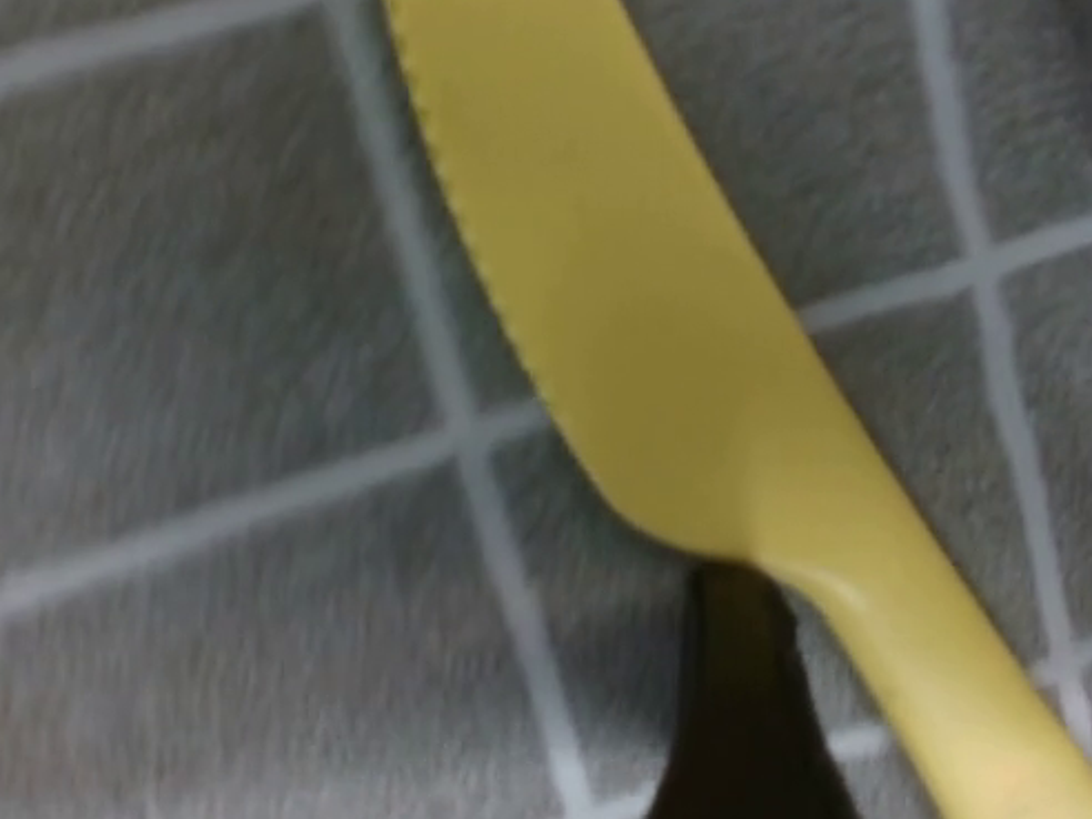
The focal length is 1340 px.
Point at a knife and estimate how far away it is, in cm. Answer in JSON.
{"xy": [633, 278], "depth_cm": 11.1}
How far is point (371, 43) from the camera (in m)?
0.106
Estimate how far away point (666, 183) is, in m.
0.110
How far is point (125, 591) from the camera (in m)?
0.110
